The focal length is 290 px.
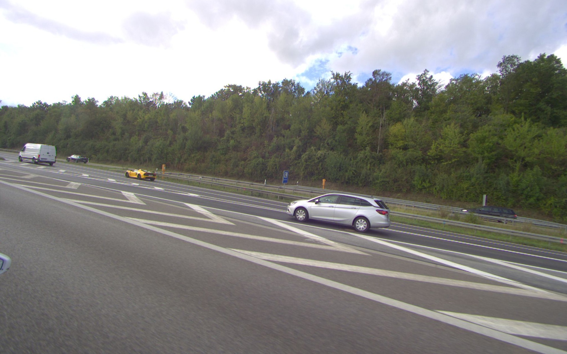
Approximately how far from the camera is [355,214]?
1207 cm

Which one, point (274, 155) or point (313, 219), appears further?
point (274, 155)

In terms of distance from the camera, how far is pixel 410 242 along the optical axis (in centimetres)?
1091

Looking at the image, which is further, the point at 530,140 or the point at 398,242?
the point at 530,140

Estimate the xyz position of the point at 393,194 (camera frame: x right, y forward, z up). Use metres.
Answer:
(15.16, 40.70, -1.28)

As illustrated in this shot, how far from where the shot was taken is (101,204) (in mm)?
10453

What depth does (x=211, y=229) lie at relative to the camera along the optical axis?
8.41m

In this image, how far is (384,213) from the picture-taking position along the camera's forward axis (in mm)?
11689

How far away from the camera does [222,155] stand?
55.3m

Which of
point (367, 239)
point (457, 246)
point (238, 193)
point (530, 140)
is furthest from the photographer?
point (530, 140)

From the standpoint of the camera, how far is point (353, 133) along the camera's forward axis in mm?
52166

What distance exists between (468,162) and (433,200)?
30.6 ft

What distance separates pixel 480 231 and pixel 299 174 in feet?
94.2

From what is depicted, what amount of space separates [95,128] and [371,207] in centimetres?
8541

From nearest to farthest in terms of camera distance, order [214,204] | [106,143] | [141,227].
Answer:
1. [141,227]
2. [214,204]
3. [106,143]

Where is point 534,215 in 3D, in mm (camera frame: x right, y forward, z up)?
(28979, 33861, -3381)

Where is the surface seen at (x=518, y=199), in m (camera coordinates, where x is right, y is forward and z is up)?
(28.29, 35.34, -1.75)

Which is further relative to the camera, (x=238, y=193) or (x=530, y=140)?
(x=530, y=140)

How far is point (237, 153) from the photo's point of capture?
177ft

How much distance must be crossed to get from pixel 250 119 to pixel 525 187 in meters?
47.2

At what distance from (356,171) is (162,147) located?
40.6 m

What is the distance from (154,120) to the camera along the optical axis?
7418 centimetres

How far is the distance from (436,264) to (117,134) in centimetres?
8174
